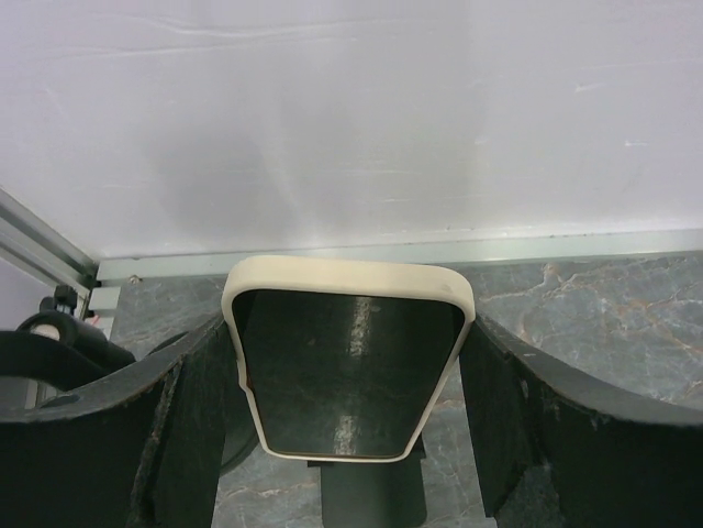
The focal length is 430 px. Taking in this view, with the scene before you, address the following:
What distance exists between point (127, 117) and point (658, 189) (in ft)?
1.287

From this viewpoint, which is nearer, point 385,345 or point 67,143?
point 385,345

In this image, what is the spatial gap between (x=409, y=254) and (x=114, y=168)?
0.241 m

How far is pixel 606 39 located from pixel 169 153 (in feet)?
0.894

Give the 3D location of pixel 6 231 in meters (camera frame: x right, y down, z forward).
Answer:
(-0.271, -0.026, 0.329)

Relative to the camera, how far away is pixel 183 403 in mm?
94

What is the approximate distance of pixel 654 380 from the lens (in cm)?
32.1

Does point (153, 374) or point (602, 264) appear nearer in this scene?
point (153, 374)

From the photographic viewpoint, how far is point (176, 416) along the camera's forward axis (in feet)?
0.295

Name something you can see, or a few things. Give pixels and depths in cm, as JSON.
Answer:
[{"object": "phone", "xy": [349, 369], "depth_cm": 14.9}, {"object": "metal frame post", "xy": [44, 248], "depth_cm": 36.1}]

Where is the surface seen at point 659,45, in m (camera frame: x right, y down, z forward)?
(0.164, -0.119, 0.231)

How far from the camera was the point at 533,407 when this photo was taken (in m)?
0.085

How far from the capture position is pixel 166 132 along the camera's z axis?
27.5 cm

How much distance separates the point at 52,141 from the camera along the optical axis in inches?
10.95

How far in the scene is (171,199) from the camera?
33.6cm

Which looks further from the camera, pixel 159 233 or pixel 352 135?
pixel 159 233

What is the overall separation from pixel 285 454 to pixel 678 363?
0.303 meters

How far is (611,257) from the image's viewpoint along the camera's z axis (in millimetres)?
369
